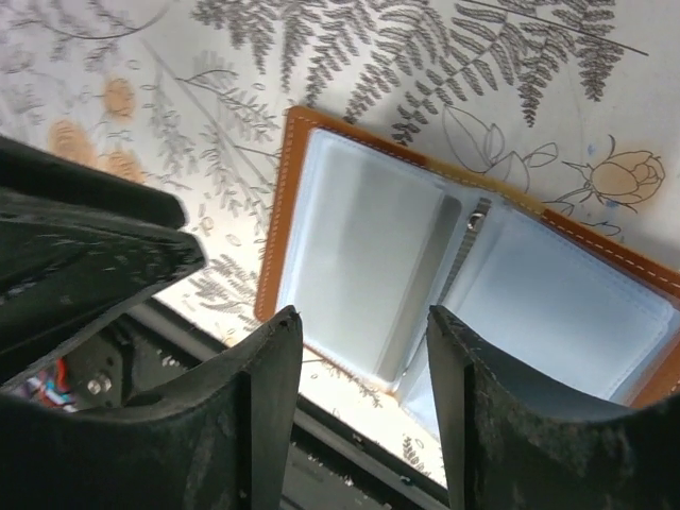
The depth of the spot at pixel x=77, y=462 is 0.043 m.
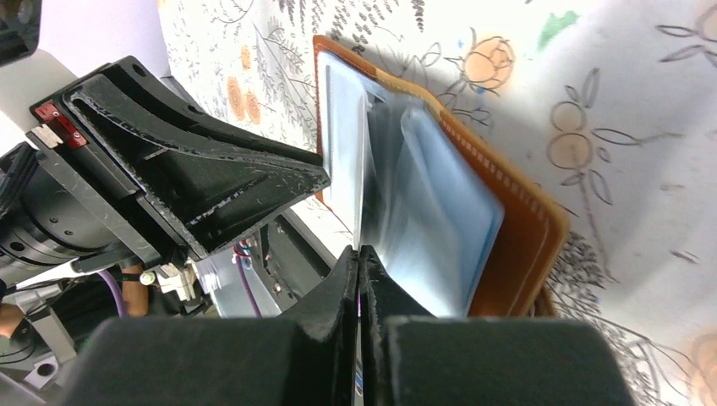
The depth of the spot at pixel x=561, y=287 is 0.123 m.
